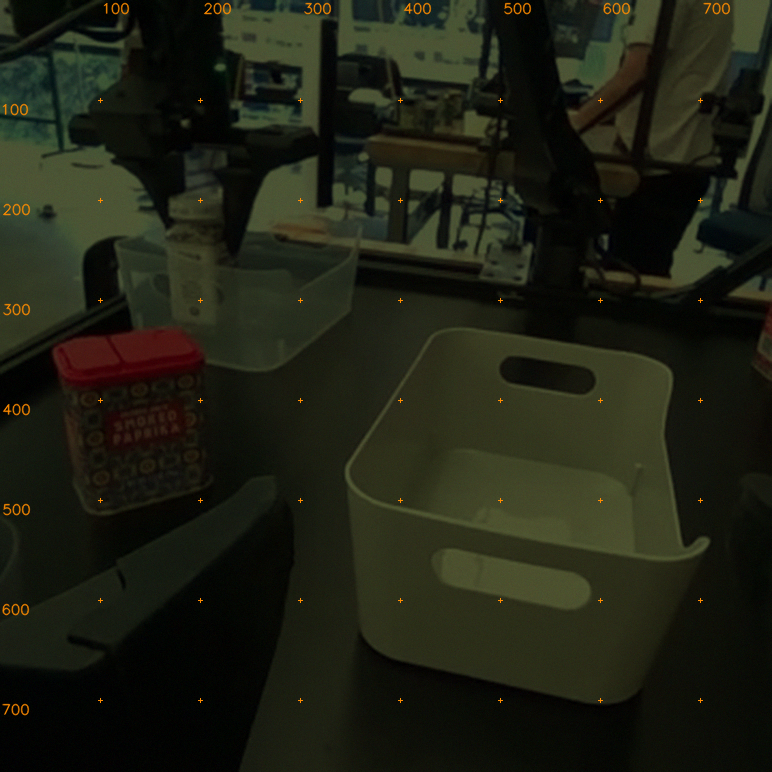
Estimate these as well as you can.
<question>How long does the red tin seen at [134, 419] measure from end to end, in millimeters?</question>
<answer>101</answer>
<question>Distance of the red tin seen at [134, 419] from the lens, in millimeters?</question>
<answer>373</answer>
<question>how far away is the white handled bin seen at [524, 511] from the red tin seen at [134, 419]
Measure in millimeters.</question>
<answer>232</answer>
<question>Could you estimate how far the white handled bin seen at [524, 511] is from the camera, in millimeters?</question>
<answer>430</answer>
